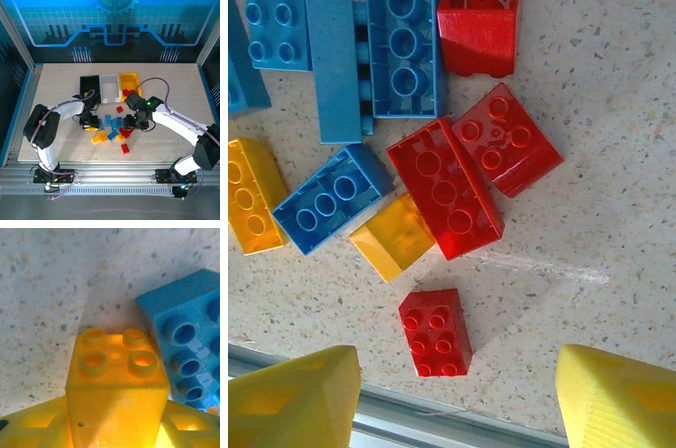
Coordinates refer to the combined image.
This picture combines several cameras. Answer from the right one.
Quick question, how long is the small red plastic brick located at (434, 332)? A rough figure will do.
approximately 5 cm
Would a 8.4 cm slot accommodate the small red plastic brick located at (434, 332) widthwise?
yes
